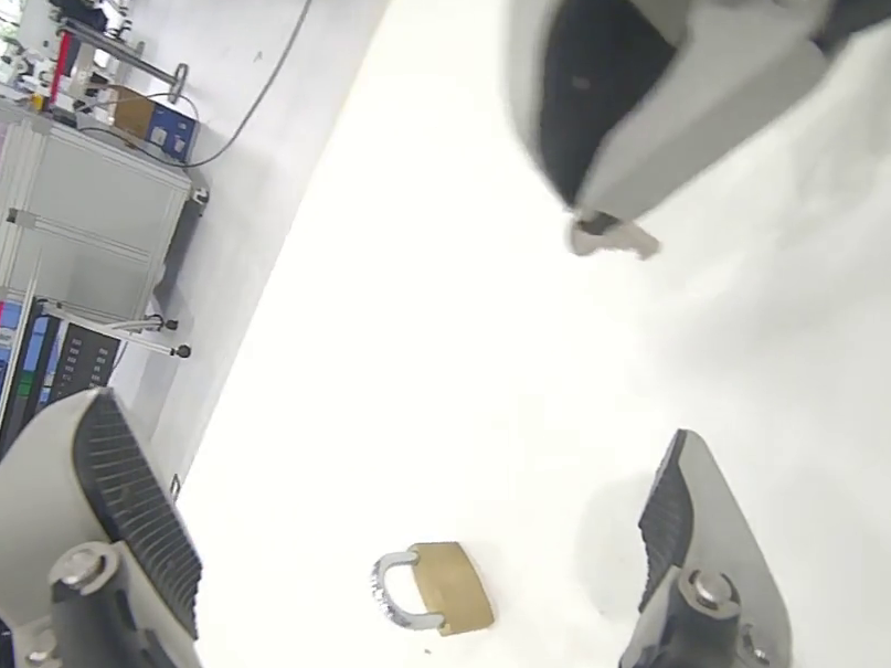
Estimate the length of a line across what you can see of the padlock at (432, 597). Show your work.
Real size ≈ 4.5 cm
Endpoints: (412, 544), (447, 636)
Size in pixels = √((447 − 412)² + (636 − 544)²) = 98 px
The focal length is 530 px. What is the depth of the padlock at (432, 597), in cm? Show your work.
Depth = focal length × real size ÷ size in pixels = 530 × 4.5 ÷ 98 = 24.3 cm
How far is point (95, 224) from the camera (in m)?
2.610
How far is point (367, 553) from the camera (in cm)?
33.1
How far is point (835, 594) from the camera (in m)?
0.164
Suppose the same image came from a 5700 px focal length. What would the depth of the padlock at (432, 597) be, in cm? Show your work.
Depth = focal length × real size ÷ size in pixels = 5700 × 4.5 ÷ 98 = 261.7 cm
